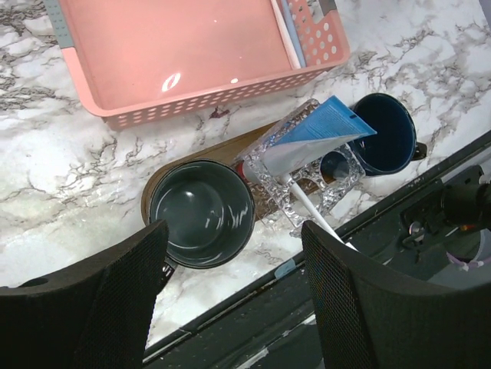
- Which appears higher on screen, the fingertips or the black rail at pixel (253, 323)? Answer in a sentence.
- In the picture, the fingertips appear higher than the black rail at pixel (253, 323).
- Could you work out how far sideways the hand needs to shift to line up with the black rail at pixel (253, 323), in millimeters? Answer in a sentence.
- Lining my fingers up with the black rail at pixel (253, 323) takes a sideways move of 14 mm to the right.
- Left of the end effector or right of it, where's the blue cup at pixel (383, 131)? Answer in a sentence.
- From the hand's current position, the blue cup at pixel (383, 131) is to the right.
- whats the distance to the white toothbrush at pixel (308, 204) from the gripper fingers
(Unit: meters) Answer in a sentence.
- Distance from the claw tips to the white toothbrush at pixel (308, 204) is estimated at 0.150 m.
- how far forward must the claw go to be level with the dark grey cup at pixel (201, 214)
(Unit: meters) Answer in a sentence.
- For the fingertips to be even with the dark grey cup at pixel (201, 214), the arm must advance 0.109 m.
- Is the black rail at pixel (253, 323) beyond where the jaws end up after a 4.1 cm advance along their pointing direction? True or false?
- False
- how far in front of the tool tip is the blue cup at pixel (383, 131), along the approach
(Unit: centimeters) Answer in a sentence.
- The gripper's remaining advance to be level with the blue cup at pixel (383, 131) is 20.6 cm.
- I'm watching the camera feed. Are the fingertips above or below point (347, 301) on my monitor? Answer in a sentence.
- The fingertips appear above point (347, 301) in the picture.
